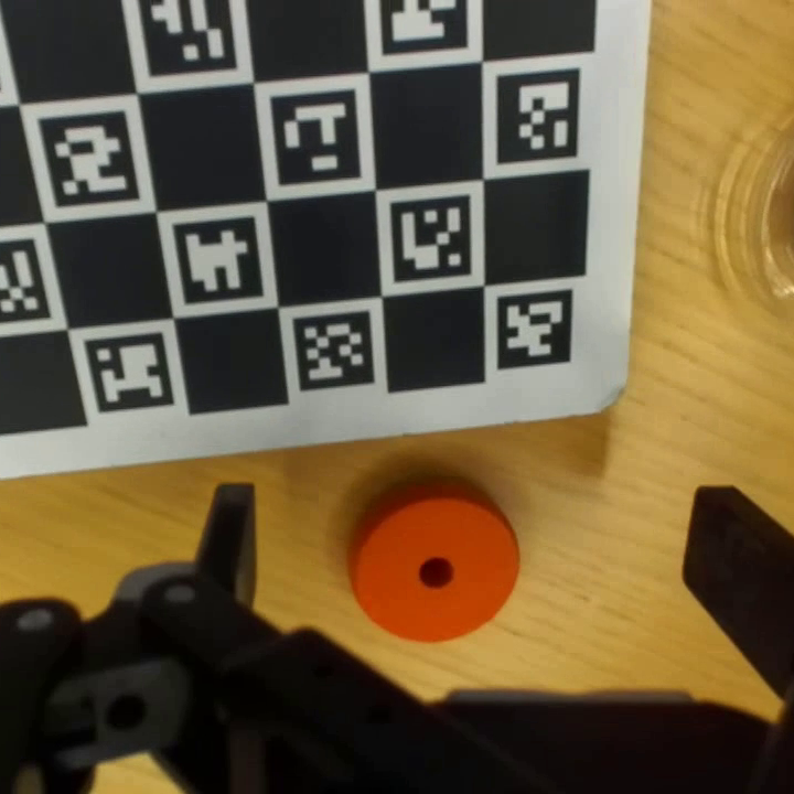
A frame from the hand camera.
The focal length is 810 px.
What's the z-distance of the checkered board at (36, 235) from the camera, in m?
About 0.147 metres
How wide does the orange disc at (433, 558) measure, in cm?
About 3.7 centimetres
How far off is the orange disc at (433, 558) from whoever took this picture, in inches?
About 7.0 inches
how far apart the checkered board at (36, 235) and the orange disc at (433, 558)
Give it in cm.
About 10.5 centimetres
